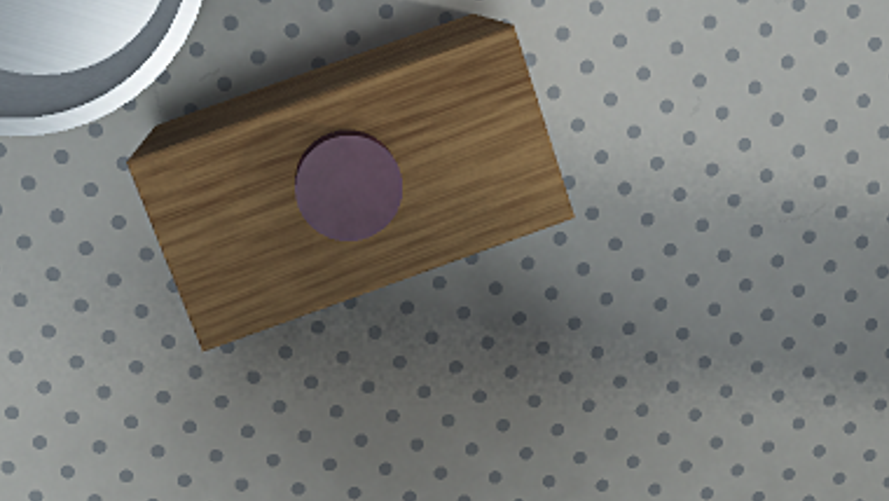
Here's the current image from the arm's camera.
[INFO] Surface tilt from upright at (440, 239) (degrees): 90
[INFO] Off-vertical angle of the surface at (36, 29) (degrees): 90
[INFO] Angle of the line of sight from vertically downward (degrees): 17
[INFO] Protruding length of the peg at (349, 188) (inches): 0.3
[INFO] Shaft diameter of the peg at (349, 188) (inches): 0.8
